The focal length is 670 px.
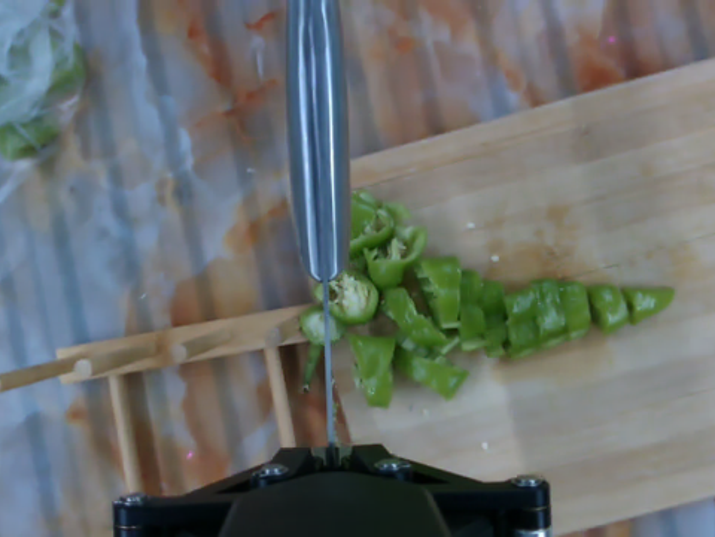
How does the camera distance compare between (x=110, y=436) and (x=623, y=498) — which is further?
(x=110, y=436)

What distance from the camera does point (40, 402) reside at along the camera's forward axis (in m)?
0.415

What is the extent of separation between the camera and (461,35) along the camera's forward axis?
0.415 metres

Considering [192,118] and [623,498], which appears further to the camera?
[192,118]

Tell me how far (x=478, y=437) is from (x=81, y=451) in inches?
9.57

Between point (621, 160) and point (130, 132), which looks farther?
point (130, 132)

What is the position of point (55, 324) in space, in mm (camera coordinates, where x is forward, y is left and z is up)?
(417, 189, -35)

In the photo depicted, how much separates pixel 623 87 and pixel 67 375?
368mm

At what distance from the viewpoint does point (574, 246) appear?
0.391 m

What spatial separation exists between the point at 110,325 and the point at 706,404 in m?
0.353

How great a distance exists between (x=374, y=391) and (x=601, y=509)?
14.5 cm

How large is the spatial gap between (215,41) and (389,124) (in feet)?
0.396

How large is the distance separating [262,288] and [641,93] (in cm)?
24.8

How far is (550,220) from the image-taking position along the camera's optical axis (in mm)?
392

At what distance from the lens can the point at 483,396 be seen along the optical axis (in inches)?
15.31

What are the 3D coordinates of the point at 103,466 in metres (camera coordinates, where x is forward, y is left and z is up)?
(0.412, 0.157, -0.122)

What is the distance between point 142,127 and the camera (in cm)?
42.0

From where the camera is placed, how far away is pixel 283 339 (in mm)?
391

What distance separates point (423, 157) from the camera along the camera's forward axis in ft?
1.300

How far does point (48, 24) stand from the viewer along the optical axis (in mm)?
387

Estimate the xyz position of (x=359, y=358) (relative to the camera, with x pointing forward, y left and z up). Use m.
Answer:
(0.379, -0.001, -0.051)
